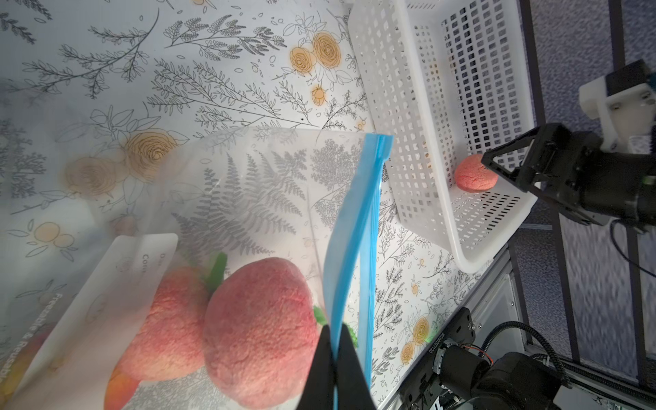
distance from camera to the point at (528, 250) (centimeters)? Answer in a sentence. The depth of the point at (528, 250) is 51.3 centimeters.
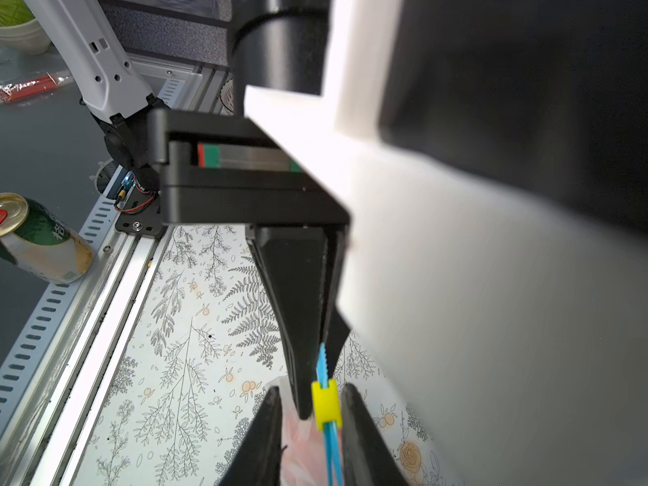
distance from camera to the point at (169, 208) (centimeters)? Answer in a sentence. The depth of the point at (169, 208) is 6.8 centimeters.
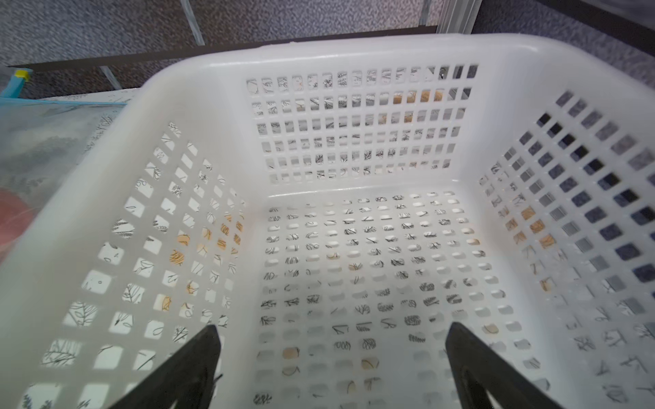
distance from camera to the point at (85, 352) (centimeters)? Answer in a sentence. The depth of the point at (85, 352) is 9.1 centimeters.
